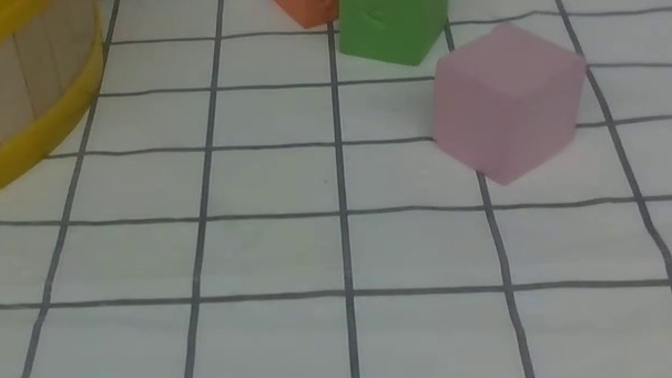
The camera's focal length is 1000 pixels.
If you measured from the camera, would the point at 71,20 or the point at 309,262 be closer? The point at 309,262.
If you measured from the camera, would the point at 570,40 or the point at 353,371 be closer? The point at 353,371.
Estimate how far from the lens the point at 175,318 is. 30.2 cm.
